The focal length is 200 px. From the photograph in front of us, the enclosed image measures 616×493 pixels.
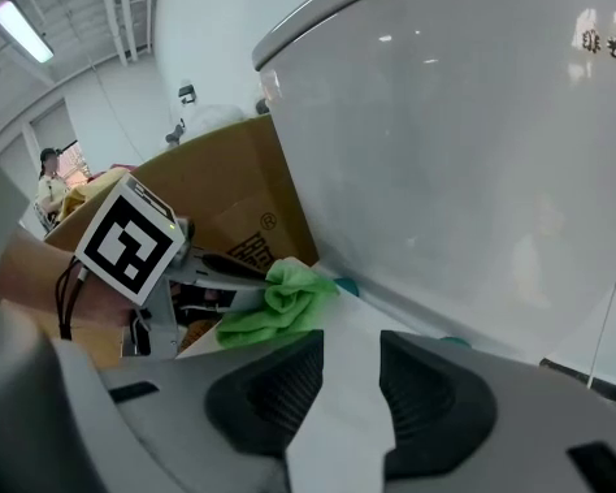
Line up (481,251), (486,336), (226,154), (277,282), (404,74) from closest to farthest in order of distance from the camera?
(404,74)
(481,251)
(486,336)
(277,282)
(226,154)

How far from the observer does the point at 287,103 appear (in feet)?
0.597

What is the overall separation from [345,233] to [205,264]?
16.1 centimetres

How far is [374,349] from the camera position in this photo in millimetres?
173

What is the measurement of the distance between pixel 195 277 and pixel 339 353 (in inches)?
6.06

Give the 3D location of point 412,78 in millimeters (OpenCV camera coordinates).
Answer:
(56, -98, 80)

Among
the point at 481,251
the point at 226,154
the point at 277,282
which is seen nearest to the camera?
the point at 481,251

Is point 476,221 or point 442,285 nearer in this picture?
point 476,221

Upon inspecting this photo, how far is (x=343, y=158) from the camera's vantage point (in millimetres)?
166

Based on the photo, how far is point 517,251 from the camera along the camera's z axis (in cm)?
8.2

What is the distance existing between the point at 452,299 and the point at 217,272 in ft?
0.771

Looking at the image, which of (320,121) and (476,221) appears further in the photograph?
(320,121)

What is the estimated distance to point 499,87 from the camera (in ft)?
0.156

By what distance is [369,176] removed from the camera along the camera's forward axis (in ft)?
0.505

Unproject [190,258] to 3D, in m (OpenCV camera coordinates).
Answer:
(-0.123, 0.013, 0.198)

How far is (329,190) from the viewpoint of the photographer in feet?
0.702

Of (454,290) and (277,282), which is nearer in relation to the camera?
(454,290)

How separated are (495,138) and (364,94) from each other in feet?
0.301

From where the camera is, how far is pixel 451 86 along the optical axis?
6.6 cm

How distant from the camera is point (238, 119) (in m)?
0.432

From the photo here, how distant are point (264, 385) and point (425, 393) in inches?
2.55

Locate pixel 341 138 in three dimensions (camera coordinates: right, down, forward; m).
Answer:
(0.026, -0.094, 0.154)

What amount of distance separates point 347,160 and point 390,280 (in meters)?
0.143
